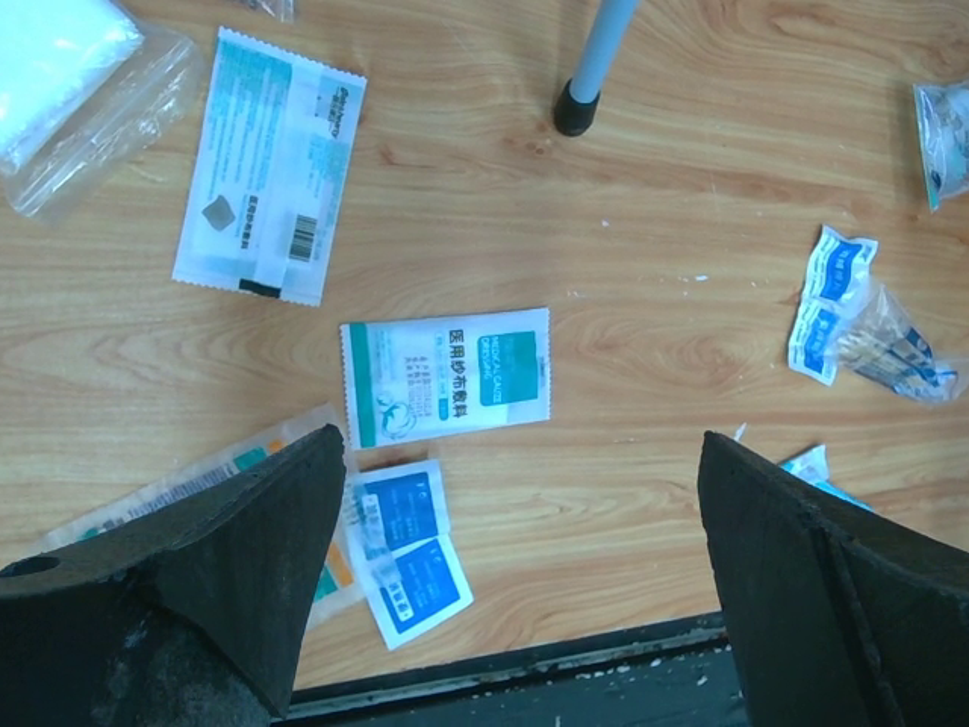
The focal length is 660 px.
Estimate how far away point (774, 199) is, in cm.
38.4
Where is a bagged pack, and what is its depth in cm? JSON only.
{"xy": [959, 109], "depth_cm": 41.3}
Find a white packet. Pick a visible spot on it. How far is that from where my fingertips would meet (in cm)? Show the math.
Where the fingertips would meet: at (517, 447), depth ≈ 14.9 cm
White packet: at (442, 374), depth ≈ 31.9 cm
Forward = object depth - fingertip depth = 31.9 - 14.9 = 17.0 cm
Right of the fingertips ≈ -3.8 cm
Down from the fingertips ≈ -1.5 cm
Distance = sqrt(forward^2 + right^2 + down^2) = sqrt(17.0^2 + (-3.8)^2 + (-1.5)^2) = 17.5 cm
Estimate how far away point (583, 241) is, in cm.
34.0
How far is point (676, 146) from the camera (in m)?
0.352
